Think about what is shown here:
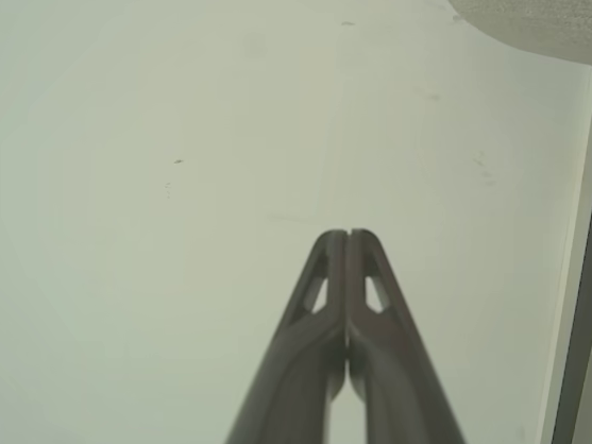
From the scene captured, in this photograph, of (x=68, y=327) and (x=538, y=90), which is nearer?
(x=538, y=90)

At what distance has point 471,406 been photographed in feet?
2.71

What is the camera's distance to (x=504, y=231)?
2.262 feet

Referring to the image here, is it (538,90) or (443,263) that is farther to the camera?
(443,263)

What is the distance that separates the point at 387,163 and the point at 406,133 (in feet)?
0.15

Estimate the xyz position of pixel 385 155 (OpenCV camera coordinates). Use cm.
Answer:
(11.2, -8.4, 64.7)

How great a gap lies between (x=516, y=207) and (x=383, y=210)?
0.598ft

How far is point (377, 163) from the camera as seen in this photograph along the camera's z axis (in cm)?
65.2

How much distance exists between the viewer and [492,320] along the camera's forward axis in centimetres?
75.4

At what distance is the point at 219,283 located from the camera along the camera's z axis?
0.72 meters

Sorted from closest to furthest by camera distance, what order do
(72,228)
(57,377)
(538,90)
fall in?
(538,90), (72,228), (57,377)

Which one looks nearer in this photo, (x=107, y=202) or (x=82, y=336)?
(x=107, y=202)

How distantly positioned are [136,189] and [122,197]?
0.02 m

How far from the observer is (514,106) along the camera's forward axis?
0.62m

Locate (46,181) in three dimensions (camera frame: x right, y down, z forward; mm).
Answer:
(-294, -49, 664)

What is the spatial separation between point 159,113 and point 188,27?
103mm

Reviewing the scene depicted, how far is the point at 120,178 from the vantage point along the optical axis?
0.66 metres

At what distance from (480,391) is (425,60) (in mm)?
535

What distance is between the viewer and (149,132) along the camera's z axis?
63.8 centimetres

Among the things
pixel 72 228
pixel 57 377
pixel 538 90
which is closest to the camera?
pixel 538 90

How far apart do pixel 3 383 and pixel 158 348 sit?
0.747 ft

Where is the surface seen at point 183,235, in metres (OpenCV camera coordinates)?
(-0.141, 0.016, 0.694)

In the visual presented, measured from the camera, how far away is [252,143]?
0.64m
